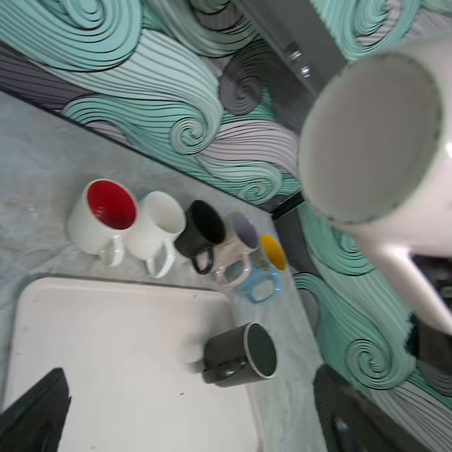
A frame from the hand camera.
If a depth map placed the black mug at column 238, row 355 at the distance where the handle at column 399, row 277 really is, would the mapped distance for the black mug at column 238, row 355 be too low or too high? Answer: Too low.
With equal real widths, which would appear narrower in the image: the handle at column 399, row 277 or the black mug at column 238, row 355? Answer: The black mug.
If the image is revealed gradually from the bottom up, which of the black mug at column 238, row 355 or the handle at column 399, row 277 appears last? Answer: The handle.
